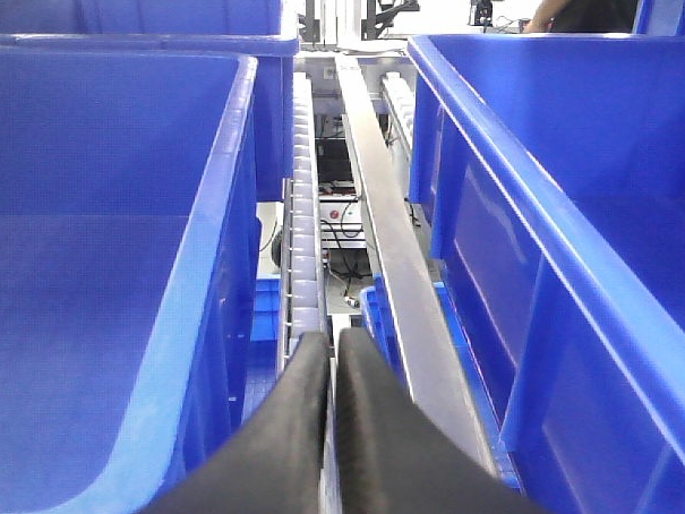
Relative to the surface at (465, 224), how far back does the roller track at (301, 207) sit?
approximately 18.1 cm
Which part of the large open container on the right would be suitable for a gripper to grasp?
Its raised upper rim
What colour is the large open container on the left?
Blue
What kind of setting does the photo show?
It shows an industrial-looking workspace with large plastic bins on either side of metal rails.
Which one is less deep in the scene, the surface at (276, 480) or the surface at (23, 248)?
the surface at (276, 480)
